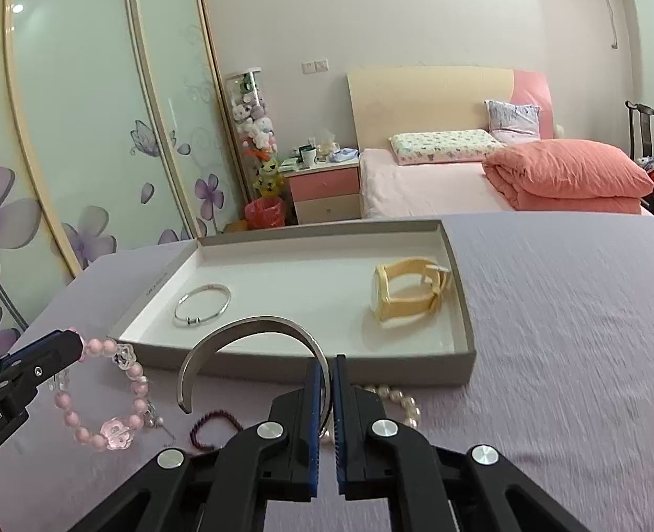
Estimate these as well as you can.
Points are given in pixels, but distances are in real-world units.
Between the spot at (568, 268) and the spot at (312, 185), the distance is 1.81m.
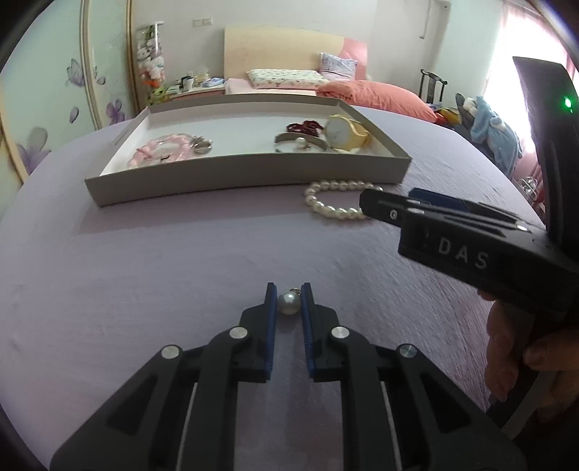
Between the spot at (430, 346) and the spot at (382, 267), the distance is 0.07m.
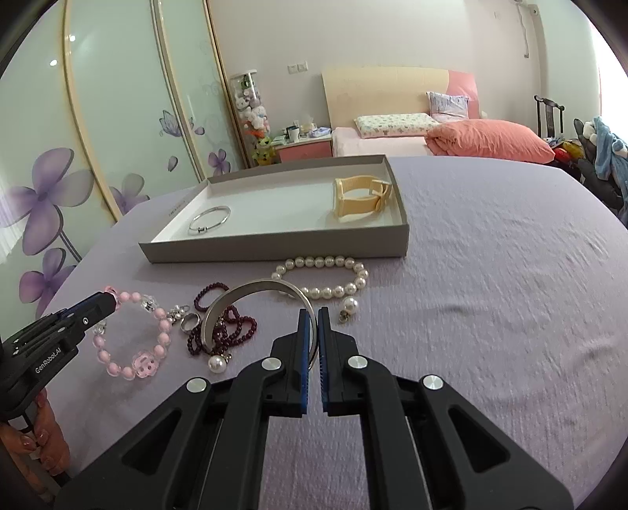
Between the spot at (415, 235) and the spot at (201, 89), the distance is 1.98m.
